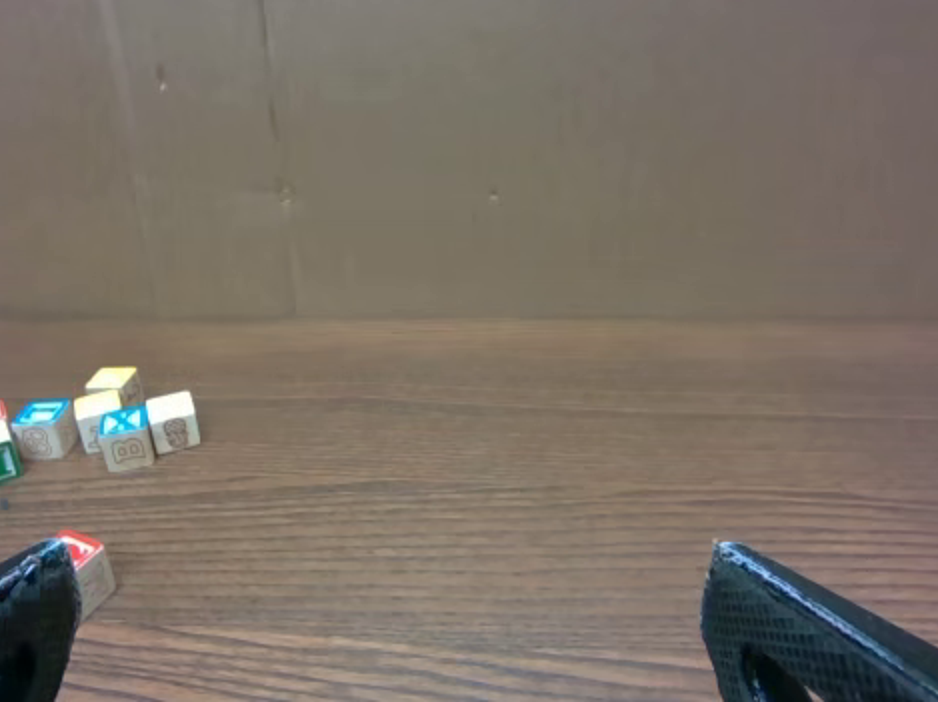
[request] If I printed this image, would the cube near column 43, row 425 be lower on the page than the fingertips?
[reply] no
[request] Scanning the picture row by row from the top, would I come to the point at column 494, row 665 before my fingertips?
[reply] no
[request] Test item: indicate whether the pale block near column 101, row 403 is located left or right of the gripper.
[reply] left
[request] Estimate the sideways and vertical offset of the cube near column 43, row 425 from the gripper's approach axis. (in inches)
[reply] 9.2 in left and 6.4 in down
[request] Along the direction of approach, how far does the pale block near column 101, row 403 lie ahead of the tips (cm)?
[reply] approximately 32.3 cm
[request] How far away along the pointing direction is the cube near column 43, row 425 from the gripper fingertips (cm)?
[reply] approximately 30.0 cm
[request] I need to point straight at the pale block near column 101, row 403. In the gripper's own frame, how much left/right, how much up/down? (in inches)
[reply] 8.0 in left and 6.3 in down
